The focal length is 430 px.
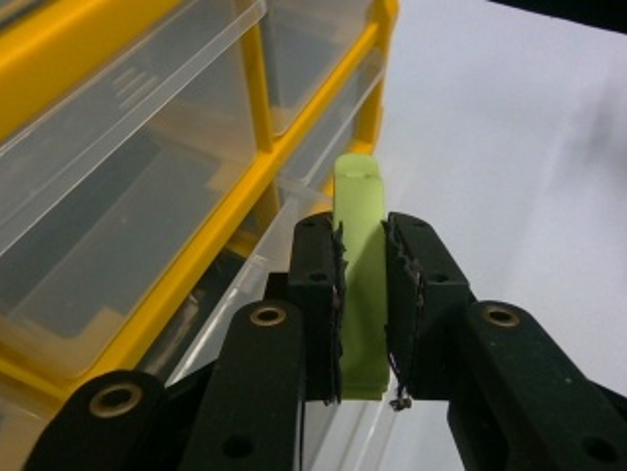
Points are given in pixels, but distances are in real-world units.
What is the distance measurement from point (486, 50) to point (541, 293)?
11.10 inches

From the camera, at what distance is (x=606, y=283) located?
290 mm

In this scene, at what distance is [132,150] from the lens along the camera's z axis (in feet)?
0.40

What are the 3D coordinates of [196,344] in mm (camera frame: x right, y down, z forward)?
(-44, 41, 162)

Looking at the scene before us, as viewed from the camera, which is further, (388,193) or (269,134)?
(388,193)

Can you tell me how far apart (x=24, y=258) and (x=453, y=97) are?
0.39 m

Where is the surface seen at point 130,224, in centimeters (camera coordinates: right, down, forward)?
(-5.6, -0.3, 13.2)

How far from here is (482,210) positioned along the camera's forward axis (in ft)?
1.07

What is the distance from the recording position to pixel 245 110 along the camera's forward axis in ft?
0.55

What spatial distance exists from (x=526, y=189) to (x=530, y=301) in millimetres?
100

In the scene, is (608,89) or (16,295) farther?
(608,89)

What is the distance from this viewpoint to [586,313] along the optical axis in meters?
0.28

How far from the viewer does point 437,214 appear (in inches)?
12.72

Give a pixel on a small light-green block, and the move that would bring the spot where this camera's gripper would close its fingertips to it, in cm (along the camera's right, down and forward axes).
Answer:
[359, 285], offset (-0.2, 0.3, -2.6)

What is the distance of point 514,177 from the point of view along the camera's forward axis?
0.34 meters

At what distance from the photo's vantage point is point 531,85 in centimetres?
40.9

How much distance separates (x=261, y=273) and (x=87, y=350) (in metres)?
0.08

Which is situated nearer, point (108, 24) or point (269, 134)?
point (108, 24)
